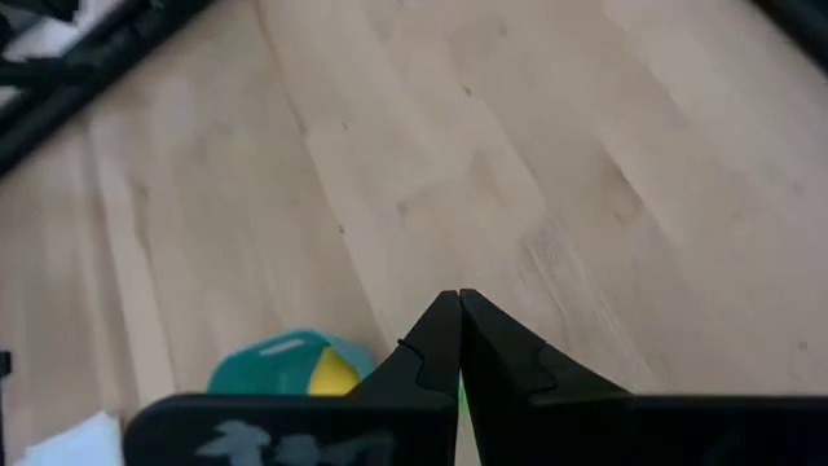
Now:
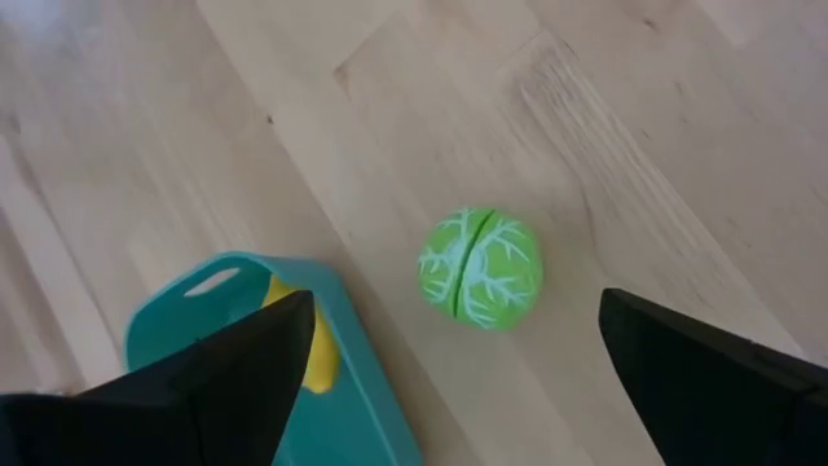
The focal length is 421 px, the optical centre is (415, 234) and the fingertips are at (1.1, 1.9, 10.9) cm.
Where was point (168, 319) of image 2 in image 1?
[243, 369]
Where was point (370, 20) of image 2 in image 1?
[429, 174]
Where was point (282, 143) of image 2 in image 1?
[347, 248]
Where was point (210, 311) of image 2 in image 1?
[273, 368]
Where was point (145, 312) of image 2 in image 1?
[228, 362]
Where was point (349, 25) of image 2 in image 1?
[414, 175]
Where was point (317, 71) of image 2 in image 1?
[384, 202]
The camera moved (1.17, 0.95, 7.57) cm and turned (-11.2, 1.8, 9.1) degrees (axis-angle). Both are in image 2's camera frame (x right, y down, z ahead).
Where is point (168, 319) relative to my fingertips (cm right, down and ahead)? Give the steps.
Same point in image 1: (243, 369)
Lens distortion: small
Corrected for the turn = (243, 369) rotated by (11.2, -1.8, -9.1) degrees = (252, 309)
Parallax in x = 252 − 168 = 84 px
Pixels from centre = 252 − 415 = -163 px
Depth = (focal length × move right − pixels from centre × move ahead) / parallax = (421 × 1.17 − (-163) × 7.57) / 84 = (492.57 − (-1233.91)) / 84 = 1726.48 / 84 = 20.6 cm
Right of the camera = (x − centre x) × depth / focal length = (168 − 415) × 20.6 / 421 = -12.1 cm
Down from the camera = (y − centre y) × depth / focal length = (319 − 234) × 20.6 / 421 = 4.2 cm
Offset = (right, down, depth) − fingertips = (-12.1, 4.2, 20.6) − (1.1, 1.9, 10.9) = (-13.2, 2.3, 9.7) cm
If I closed now, would that point be between the fingertips? no
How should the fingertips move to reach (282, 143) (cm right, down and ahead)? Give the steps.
Same point in image 1: (347, 248)
Lens distortion: small
Corrected for the turn = (347, 248) rotated by (11.2, -1.8, -9.1) degrees = (329, 177)
Parallax in x = 329 − 282 = 47 px
Pixels from centre = 329 − 415 = -86 px
Depth = (focal length × move right − pixels from centre × move ahead) / parallax = (421 × 1.17 − (-86) × 7.57) / 47 = (492.57 − (-651.02)) / 47 = 1143.59 / 47 = 24.3 cm
Right of the camera = (x − centre x) × depth / focal length = (282 − 415) × 24.3 / 421 = -7.7 cm
Down from the camera = (y − centre y) × depth / focal length = (143 − 234) × 24.3 / 421 = -5.3 cm
Offset = (right, down, depth) − fingertips = (-7.7, -5.3, 24.3) − (1.1, 1.9, 10.9) = (-8.8, -7.2, 13.4) cm
If I closed now, would that point be between the fingertips? no
